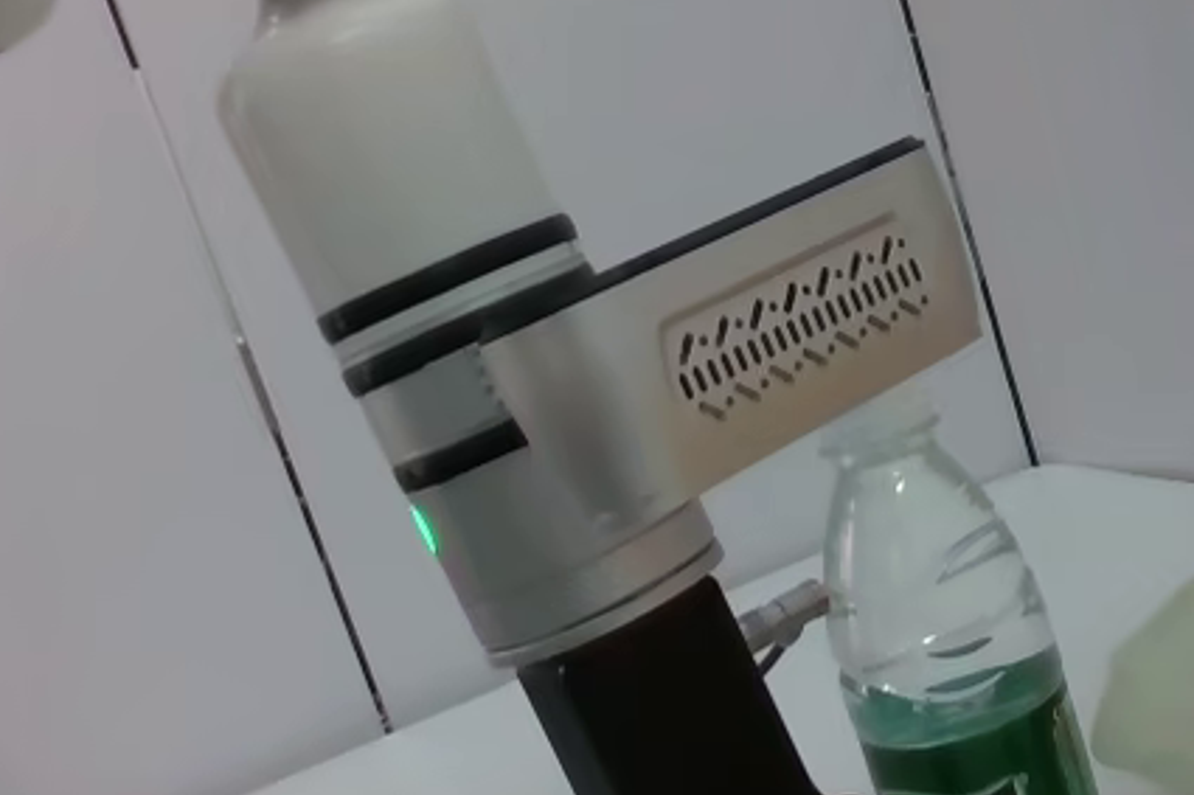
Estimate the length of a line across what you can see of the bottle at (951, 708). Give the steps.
Physical span ≈ 5.8 cm
Edge pixels: (855, 741), (1063, 671)
Span in the image = sqrt((1063 - 855)^2 + (741 - 671)^2) = 219 px
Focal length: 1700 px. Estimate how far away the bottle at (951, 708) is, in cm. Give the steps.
Depth = focal length * physical span / span in the image = 1700 * 5.8 / 219 = 45.0 cm
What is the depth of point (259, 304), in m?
0.85
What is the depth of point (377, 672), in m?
0.89
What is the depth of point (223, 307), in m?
0.84
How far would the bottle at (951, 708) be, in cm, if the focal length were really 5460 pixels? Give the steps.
Depth = focal length * physical span / span in the image = 5460 * 5.8 / 219 = 144.6 cm
